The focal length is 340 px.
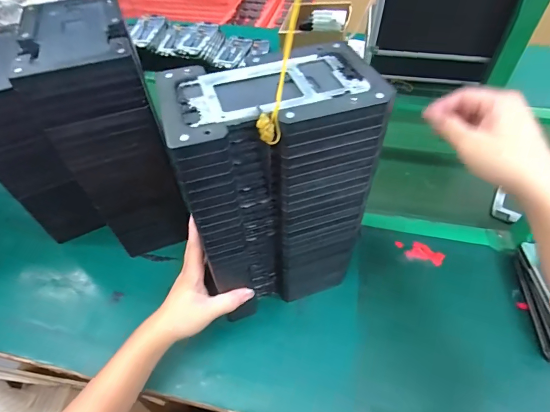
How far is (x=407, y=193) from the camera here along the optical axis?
2.250 feet

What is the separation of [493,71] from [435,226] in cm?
40.9

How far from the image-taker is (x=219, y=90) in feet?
0.962

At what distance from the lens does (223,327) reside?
461mm

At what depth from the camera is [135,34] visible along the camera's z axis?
944mm

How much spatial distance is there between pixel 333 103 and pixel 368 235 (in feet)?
1.125

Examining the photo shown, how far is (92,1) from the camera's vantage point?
1.421 feet

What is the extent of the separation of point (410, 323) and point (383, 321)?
0.036 meters

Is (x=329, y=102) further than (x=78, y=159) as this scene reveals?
No

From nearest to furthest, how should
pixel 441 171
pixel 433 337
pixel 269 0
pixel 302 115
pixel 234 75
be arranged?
pixel 302 115 → pixel 234 75 → pixel 433 337 → pixel 441 171 → pixel 269 0

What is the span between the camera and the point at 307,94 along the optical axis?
0.933 ft

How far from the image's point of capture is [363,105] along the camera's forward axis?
0.267m

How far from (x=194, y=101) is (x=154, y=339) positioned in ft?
0.931

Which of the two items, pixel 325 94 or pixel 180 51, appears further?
pixel 180 51

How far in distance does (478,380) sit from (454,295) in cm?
11.6

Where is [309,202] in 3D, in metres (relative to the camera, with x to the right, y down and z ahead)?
(0.035, -0.003, 0.337)

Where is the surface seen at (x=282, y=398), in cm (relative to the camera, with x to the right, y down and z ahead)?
(0.9, 24.4, 42.7)

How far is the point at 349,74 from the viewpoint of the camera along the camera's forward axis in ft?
1.000

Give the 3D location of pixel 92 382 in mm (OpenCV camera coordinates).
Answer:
(-203, 196, 374)

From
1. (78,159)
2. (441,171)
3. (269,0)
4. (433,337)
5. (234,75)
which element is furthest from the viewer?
(269,0)

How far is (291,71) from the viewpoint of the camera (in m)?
0.309

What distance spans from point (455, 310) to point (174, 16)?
92.75 inches
